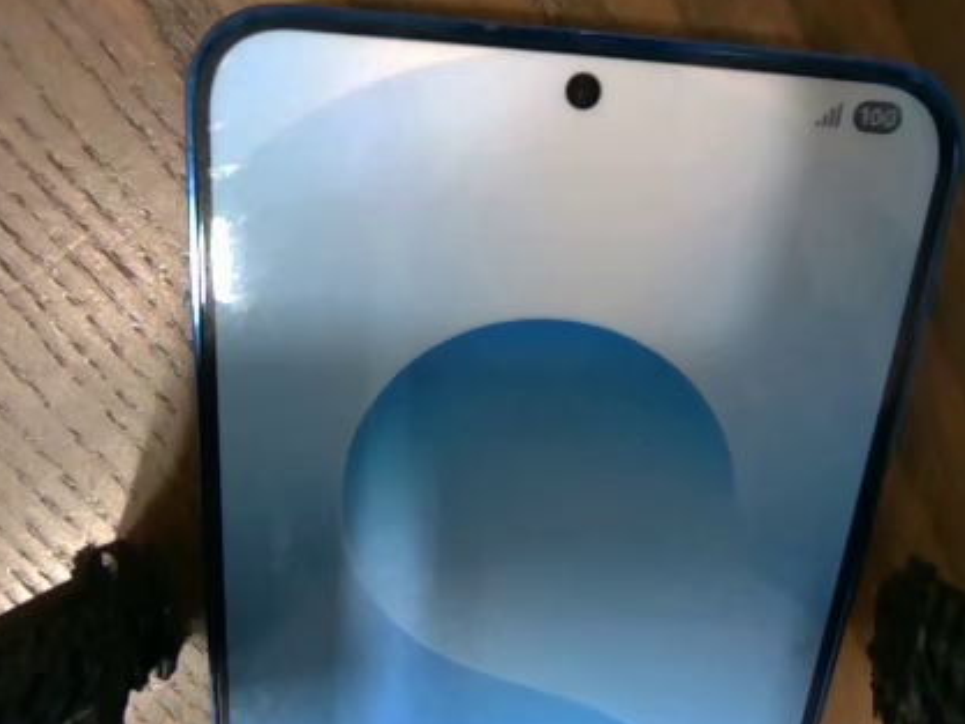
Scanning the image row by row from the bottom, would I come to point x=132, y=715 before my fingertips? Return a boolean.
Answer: True.
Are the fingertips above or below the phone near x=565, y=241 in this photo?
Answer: The fingertips appear below the phone near x=565, y=241 in the photo.
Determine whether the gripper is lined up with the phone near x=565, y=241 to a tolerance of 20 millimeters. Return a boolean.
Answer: false
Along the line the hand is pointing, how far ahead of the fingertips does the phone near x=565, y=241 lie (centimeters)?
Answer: 0.6 centimeters along the approach axis.
